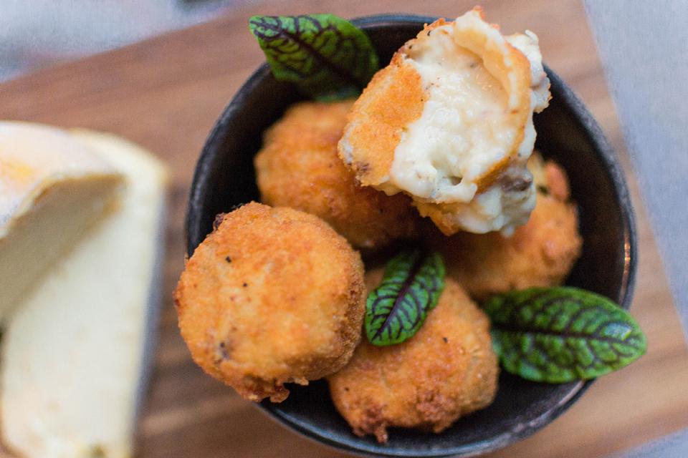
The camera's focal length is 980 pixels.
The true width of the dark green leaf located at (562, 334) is 25 millimeters.
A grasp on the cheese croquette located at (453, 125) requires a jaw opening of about 50 millimeters.
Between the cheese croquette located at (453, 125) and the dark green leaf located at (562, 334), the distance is 66 millimeters.
